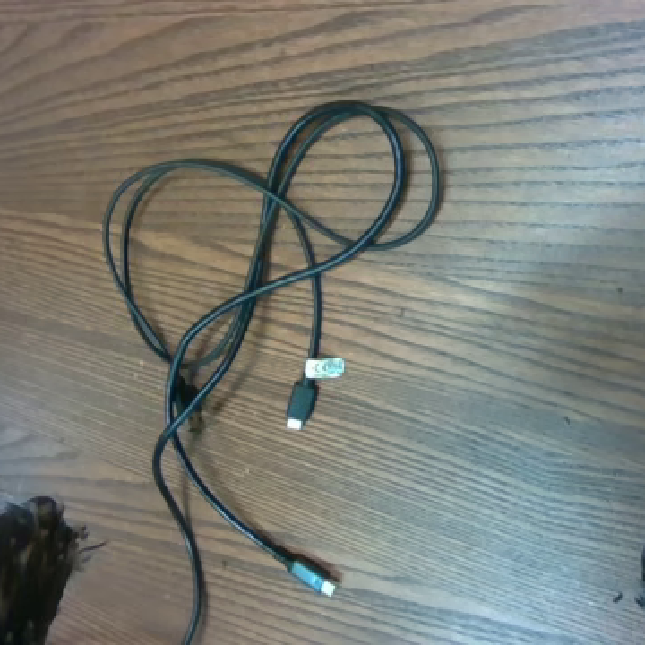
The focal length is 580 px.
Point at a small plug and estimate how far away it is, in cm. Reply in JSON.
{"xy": [301, 404], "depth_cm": 31.5}
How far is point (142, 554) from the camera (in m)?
0.396
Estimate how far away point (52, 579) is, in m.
0.089
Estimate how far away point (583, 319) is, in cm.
25.4
